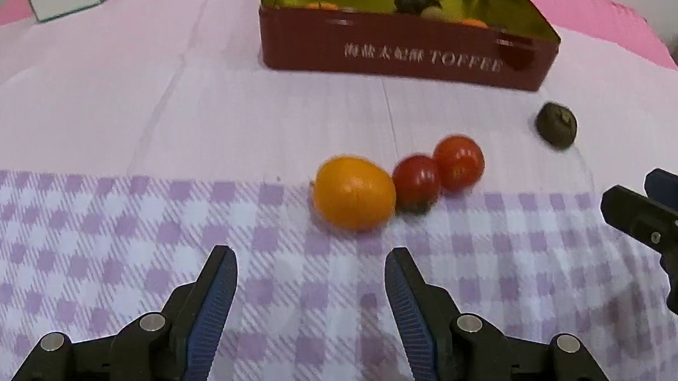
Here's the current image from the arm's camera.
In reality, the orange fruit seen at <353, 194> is 3.8 centimetres wide.
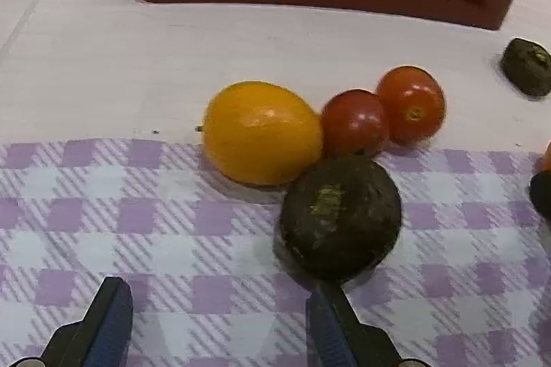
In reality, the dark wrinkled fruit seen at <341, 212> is 3.7 centimetres wide.
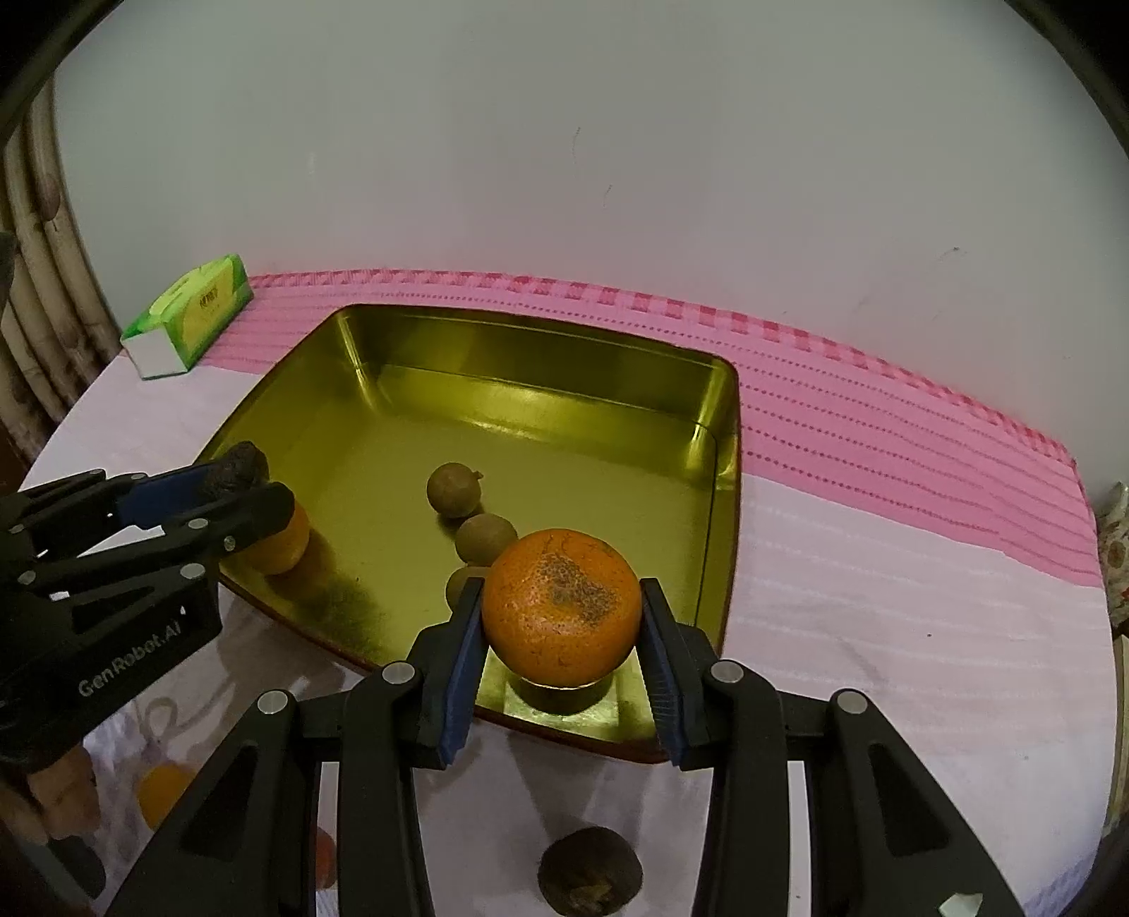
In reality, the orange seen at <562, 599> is 3.7 centimetres wide.
